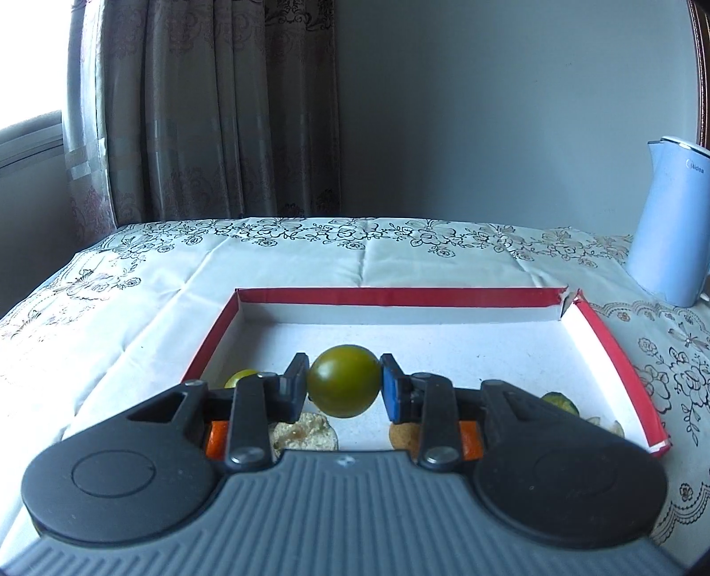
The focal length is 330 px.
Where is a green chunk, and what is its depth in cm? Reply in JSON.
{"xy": [563, 398], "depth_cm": 16.2}
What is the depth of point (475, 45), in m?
0.764
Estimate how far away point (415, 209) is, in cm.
111.7
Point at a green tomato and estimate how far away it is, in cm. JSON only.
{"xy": [344, 380], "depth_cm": 12.7}
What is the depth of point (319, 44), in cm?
95.6
